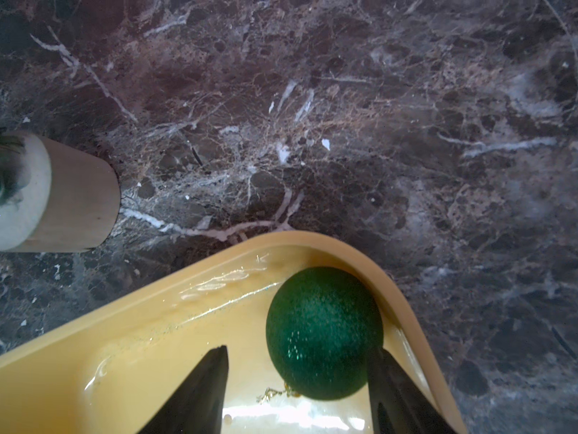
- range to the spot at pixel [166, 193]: 19.3 cm
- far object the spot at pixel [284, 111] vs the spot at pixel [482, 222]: The spot at pixel [284, 111]
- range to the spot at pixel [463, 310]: 13.4 cm
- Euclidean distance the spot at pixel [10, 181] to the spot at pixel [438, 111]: 27.3 cm
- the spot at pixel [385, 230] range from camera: 15.0 cm
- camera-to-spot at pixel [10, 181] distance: 15.8 cm
